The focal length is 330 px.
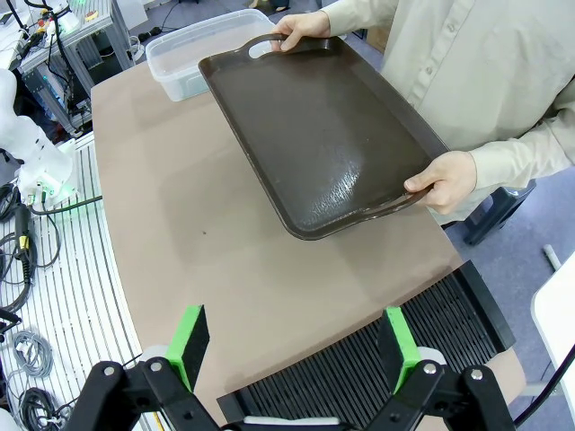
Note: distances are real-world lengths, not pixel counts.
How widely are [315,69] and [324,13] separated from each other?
121 millimetres

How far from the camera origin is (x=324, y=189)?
43.7 centimetres

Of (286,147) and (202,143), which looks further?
(202,143)

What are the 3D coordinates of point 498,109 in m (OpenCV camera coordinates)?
(0.340, -0.183, 0.426)

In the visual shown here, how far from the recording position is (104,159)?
0.675 m

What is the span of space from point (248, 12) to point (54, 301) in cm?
93.1

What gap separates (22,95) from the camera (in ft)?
4.660

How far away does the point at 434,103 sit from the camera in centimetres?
51.7

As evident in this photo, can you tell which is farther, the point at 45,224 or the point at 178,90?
the point at 45,224

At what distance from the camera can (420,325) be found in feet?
1.611

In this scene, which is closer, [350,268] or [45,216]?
[350,268]

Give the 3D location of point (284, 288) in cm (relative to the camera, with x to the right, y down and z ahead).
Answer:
(-0.6, 11.4, 54.5)

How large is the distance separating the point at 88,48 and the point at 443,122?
6.660ft

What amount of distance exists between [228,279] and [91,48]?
6.244ft

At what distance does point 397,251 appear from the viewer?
22.34 inches

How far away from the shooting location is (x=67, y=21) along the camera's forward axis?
1.113m

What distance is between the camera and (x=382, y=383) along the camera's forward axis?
459mm
